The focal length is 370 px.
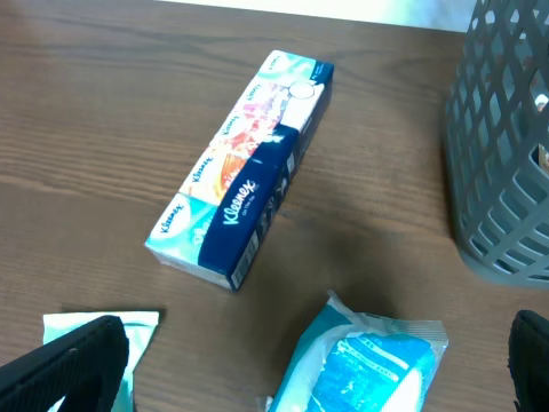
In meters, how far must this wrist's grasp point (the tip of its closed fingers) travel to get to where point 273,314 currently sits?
0.230

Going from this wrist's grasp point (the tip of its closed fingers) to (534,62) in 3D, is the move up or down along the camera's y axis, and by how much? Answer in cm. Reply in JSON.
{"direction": "up", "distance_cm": 11.1}

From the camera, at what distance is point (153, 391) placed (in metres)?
0.291

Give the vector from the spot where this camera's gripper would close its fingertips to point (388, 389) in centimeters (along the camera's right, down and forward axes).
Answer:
(6.8, 8.5, 14.0)

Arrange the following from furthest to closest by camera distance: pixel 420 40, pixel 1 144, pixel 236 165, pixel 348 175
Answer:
pixel 420 40 > pixel 1 144 > pixel 348 175 > pixel 236 165

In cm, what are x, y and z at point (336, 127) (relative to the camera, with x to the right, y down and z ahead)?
(7.3, -9.1, 42.8)

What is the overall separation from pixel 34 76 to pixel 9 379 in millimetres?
531

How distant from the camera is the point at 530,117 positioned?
193mm

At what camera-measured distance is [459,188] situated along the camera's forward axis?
1.060ft

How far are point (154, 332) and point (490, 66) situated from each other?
0.331 metres

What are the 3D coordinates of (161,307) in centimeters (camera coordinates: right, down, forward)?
(-9.6, 8.7, 32.6)

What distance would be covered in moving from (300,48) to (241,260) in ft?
1.095

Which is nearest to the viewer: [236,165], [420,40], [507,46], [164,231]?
[507,46]

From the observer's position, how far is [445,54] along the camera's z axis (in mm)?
493

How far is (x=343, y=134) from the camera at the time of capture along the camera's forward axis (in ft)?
1.385

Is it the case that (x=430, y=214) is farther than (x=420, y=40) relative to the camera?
No

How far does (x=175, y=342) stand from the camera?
0.309 metres

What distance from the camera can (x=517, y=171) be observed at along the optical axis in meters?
0.209

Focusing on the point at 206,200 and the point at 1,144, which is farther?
the point at 1,144

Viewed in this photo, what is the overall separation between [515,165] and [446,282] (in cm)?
14.8

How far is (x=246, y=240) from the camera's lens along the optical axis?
303 millimetres

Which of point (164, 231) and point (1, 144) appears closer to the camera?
point (164, 231)

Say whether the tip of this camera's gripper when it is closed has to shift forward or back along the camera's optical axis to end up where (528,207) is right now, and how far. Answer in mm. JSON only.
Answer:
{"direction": "forward", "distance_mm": 118}

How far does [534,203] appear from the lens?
0.207 metres

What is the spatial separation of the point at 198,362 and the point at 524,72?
0.302 metres

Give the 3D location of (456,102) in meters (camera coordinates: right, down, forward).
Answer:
(0.173, -0.098, 0.340)

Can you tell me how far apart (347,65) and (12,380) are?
0.491 m
